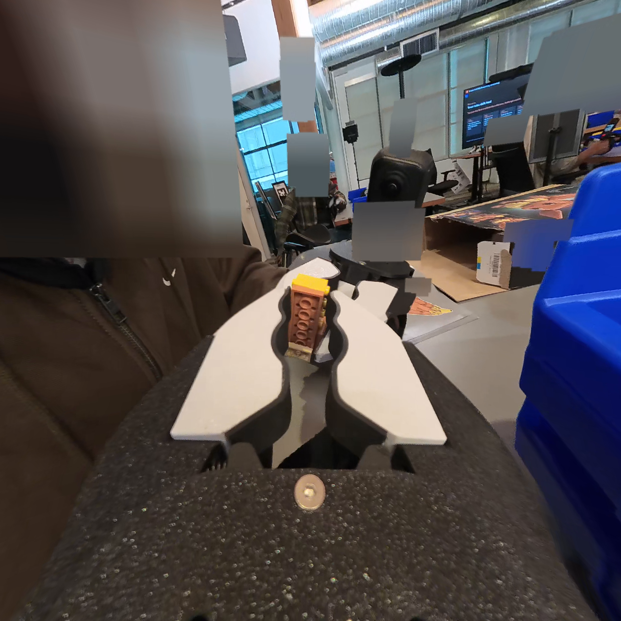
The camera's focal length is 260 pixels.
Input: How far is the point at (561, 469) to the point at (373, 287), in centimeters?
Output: 13.6 centimeters.
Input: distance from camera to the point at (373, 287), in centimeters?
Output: 19.1 centimeters.
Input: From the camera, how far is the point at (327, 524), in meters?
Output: 0.046 meters.
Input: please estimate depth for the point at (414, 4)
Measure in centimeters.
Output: 346.8 centimeters.
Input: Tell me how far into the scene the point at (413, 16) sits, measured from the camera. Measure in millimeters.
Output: 3834 millimeters.
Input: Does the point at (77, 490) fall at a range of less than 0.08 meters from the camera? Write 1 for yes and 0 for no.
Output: 0
